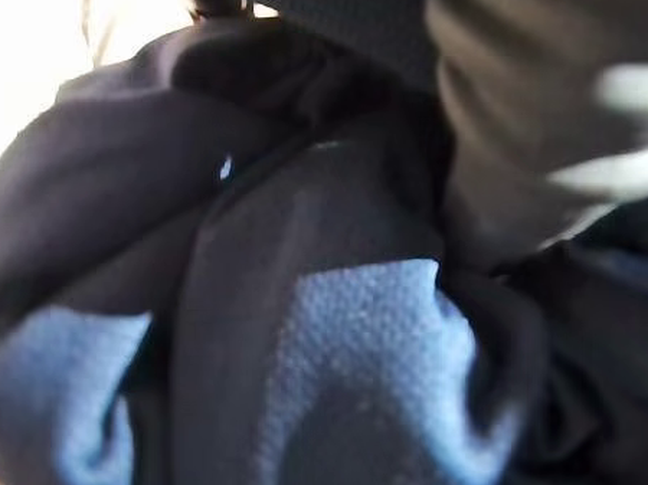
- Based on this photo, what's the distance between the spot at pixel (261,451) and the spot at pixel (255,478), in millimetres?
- Approx. 5 millimetres
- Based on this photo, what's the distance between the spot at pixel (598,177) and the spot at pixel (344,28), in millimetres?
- Approx. 41 millimetres
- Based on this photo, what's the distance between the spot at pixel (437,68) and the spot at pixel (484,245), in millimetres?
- Approx. 28 millimetres
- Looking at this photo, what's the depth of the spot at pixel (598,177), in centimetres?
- Approx. 6.1 centimetres
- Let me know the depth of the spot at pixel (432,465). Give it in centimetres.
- Approx. 6.5 centimetres
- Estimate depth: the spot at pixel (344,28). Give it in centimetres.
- Approx. 6.6 centimetres
